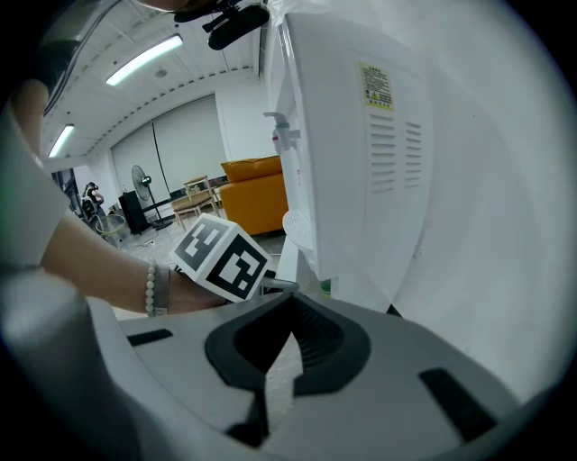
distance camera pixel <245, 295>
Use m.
approximately 0.130 m

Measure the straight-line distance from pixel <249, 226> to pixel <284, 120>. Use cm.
approximately 84.2 cm

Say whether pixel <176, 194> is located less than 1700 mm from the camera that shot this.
nope

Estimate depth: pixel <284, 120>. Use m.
approximately 0.197 m

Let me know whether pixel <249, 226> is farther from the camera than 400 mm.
yep

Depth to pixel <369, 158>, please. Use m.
approximately 0.167 m

